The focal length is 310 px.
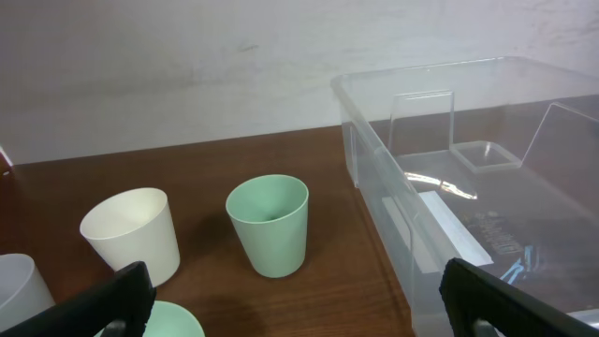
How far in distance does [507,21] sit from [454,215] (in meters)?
0.438

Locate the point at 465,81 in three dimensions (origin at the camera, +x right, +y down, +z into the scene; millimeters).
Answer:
(249, -132, 454)

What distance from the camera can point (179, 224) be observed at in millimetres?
403

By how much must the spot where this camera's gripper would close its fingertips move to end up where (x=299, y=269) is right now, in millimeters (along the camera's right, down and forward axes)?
(0, 70, 223)

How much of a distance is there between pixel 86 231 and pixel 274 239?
0.174 metres

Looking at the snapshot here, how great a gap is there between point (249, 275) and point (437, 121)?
0.362 meters

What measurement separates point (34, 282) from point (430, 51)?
2.132 ft

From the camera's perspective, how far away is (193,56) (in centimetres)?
55.5

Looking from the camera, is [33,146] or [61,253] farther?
[33,146]

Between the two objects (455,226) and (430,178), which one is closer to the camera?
(455,226)

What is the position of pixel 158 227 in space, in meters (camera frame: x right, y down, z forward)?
(-0.133, 0.054, 0.283)

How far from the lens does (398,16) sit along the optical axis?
54.5 cm

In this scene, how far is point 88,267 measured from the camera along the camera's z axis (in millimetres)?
349

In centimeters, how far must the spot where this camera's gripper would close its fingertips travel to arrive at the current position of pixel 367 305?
20.8

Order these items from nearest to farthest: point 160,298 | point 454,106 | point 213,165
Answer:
point 160,298, point 454,106, point 213,165

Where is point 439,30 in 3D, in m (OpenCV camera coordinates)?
(0.258, -0.258, 0.560)

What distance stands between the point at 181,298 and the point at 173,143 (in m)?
0.406

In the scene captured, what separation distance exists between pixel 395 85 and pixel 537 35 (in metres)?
0.363

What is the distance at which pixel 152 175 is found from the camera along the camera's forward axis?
1.733 feet

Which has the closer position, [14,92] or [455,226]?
[455,226]

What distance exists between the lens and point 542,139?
0.393 metres

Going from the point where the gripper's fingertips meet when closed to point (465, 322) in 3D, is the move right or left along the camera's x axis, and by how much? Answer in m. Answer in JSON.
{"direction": "right", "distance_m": 0.047}

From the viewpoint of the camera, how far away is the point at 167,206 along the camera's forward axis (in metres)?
0.295

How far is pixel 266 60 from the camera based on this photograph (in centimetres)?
56.7

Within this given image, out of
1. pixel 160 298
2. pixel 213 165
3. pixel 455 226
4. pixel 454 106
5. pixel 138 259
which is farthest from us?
pixel 213 165

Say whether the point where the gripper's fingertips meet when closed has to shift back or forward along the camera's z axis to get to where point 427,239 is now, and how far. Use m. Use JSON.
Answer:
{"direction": "forward", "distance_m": 0.058}

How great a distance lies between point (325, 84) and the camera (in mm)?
595
